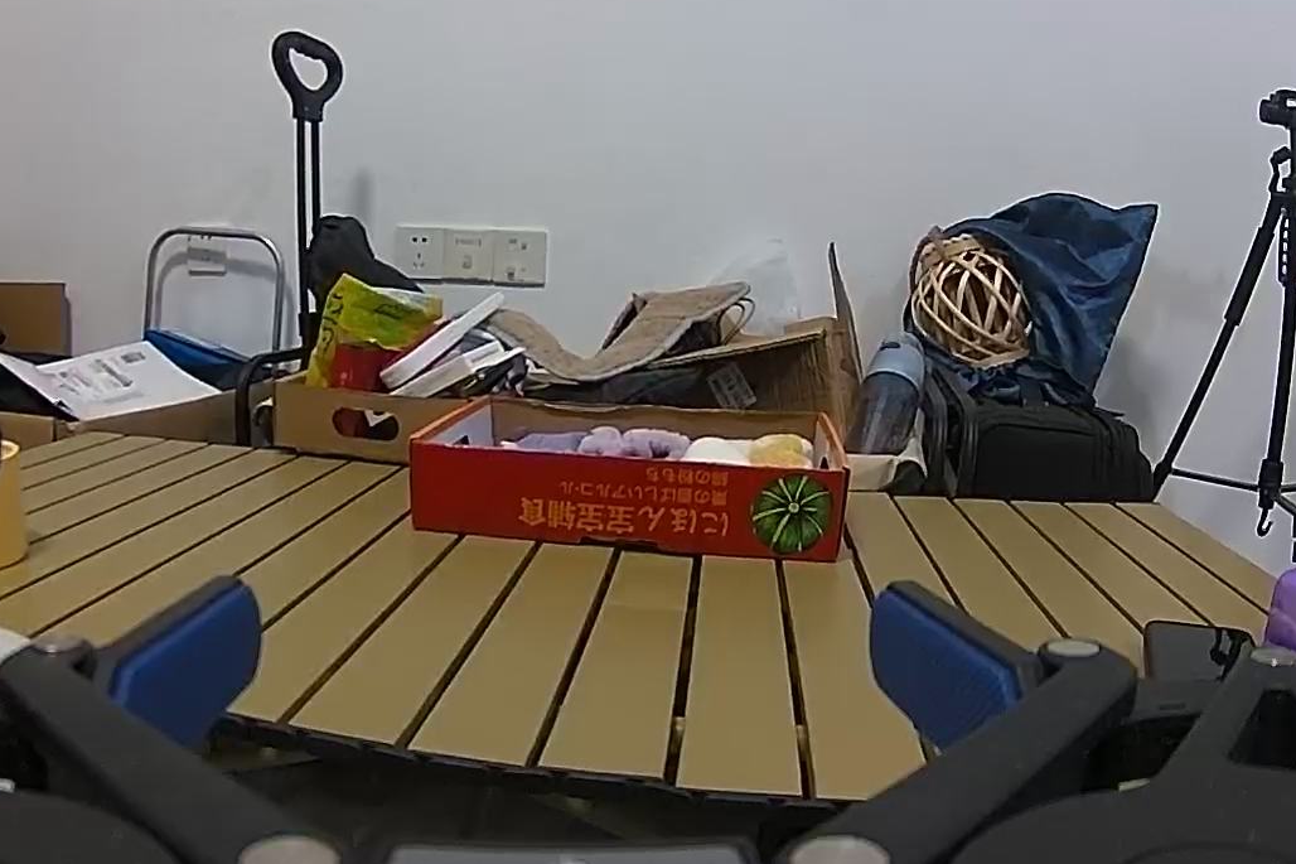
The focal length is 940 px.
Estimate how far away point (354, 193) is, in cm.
156.7
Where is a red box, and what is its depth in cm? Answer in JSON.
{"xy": [470, 483], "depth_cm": 70.9}
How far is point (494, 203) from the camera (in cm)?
151.9
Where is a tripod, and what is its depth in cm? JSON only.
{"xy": [1290, 227], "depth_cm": 98.9}
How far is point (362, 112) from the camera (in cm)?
154.8
